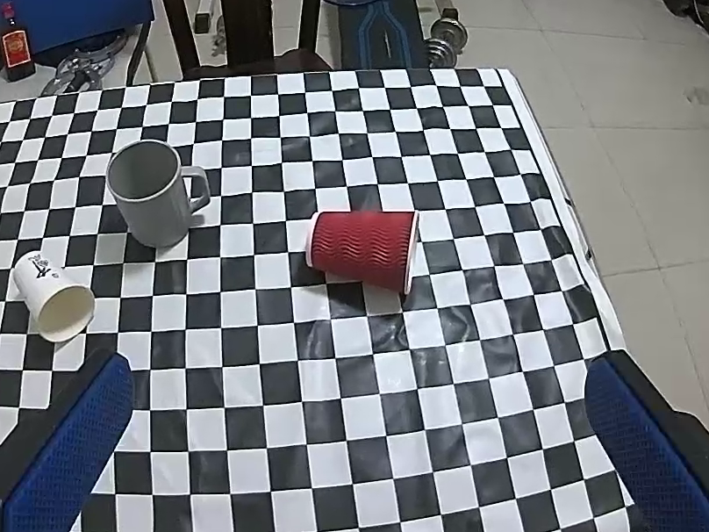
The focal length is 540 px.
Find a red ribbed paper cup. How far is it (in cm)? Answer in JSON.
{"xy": [363, 251], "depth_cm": 52.8}
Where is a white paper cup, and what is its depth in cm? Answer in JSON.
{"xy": [53, 297], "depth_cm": 48.2}
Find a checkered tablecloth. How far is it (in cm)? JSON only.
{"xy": [275, 392], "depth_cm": 49.8}
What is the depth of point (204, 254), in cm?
58.5
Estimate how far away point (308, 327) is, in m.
0.54
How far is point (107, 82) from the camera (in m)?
1.17
